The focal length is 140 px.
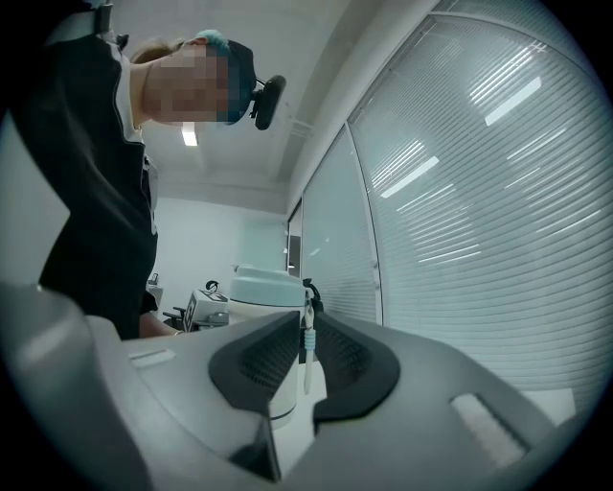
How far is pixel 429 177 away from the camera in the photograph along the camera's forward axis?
422 millimetres

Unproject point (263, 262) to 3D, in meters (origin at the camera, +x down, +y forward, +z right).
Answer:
(0.318, 2.402, -0.767)

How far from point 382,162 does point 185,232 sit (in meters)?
2.883

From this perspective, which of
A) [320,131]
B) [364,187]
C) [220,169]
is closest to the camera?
[364,187]

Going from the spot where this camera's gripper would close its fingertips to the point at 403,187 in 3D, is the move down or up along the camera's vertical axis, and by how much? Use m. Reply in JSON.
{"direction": "up", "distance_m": 0.295}

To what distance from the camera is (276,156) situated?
240.2 cm

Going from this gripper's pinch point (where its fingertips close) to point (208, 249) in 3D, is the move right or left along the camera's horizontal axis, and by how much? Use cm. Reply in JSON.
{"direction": "left", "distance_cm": 166.4}

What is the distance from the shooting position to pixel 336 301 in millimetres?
900

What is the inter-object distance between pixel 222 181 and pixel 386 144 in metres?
2.980

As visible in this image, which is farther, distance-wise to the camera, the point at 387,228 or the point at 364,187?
the point at 364,187

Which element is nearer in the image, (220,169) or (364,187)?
(364,187)

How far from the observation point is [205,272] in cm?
202.0

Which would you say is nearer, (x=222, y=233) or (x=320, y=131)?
(x=320, y=131)

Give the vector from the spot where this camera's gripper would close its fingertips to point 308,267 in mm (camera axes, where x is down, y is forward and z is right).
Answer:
(178, 1312, 8)

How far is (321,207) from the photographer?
52.16 inches

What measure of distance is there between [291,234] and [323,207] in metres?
1.491

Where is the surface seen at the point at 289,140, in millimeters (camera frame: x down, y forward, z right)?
(-1796, 2204, -332)

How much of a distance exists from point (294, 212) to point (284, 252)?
0.736 m

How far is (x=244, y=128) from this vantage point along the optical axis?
6.304 ft

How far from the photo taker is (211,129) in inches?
70.63

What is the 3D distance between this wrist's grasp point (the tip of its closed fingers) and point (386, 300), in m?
0.592

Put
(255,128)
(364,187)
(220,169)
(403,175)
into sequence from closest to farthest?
(403,175)
(364,187)
(255,128)
(220,169)

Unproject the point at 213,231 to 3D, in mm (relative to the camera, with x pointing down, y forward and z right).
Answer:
(-209, 2238, -1653)

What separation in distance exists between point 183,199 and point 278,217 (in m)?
1.886

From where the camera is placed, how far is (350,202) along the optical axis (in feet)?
2.957

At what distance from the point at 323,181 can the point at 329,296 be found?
1.049 m

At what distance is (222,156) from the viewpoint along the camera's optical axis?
2.376 metres
